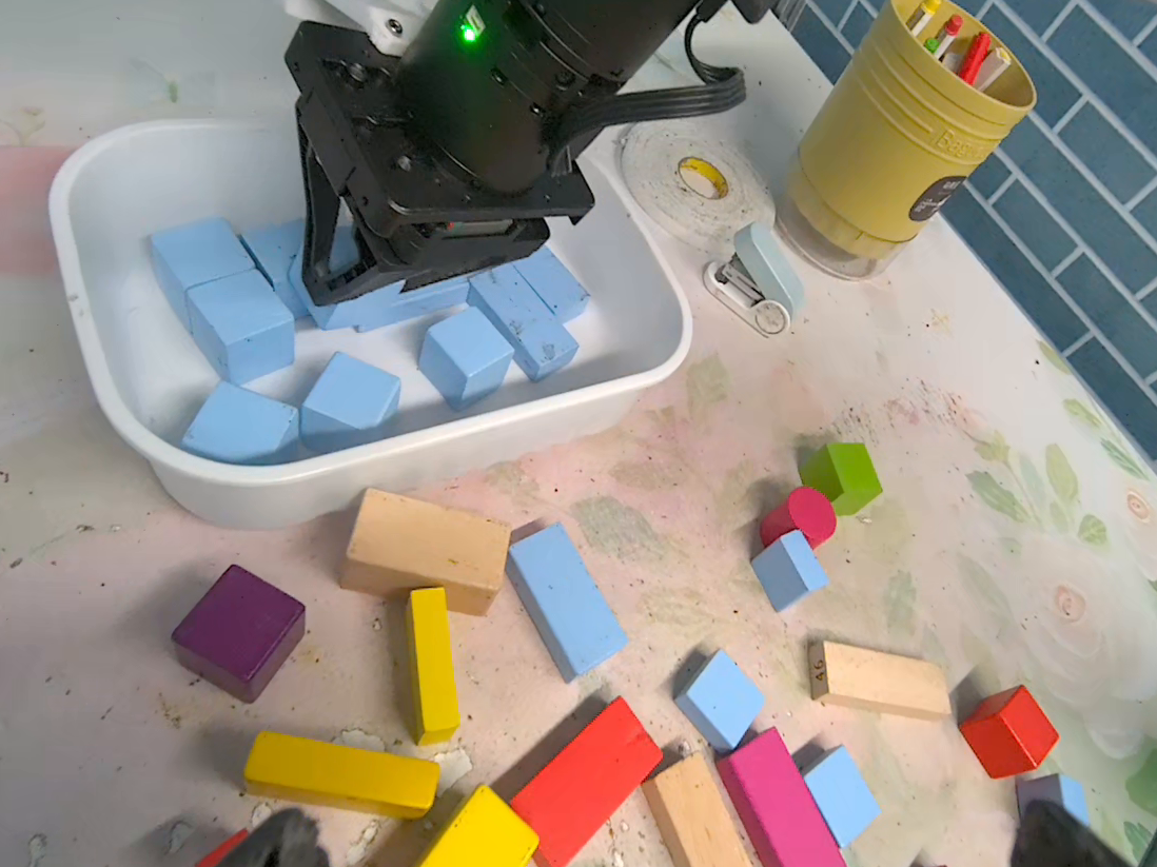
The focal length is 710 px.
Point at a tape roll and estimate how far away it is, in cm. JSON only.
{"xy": [698, 178], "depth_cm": 52.2}
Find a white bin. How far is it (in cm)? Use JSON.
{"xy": [376, 478], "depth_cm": 27.8}
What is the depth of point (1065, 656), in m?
0.441
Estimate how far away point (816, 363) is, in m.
0.482
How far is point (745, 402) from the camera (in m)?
0.433
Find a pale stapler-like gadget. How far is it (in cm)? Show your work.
Position in the image: (758, 270)
Edge pixels: (733, 253), (799, 311)
Apparent span = √((799 - 733)² + (311 - 253)²) = 88 px
Physical span ≈ 5.6 cm
Distance = focal length · physical span / apparent span = 710 · 5.6 / 88 = 45.2 cm
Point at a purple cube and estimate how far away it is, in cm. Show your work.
Position in the image: (239, 631)
Edge pixels: (198, 601), (282, 663)
Apparent span = √((282 - 198)² + (663 - 601)²) = 104 px
Physical span ≈ 3.4 cm
Distance = focal length · physical span / apparent span = 710 · 3.4 / 104 = 23.2 cm
